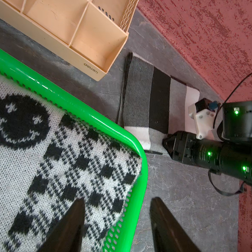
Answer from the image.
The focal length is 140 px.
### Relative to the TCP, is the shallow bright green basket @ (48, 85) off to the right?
no

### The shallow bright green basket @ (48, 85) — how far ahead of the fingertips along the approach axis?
126 mm

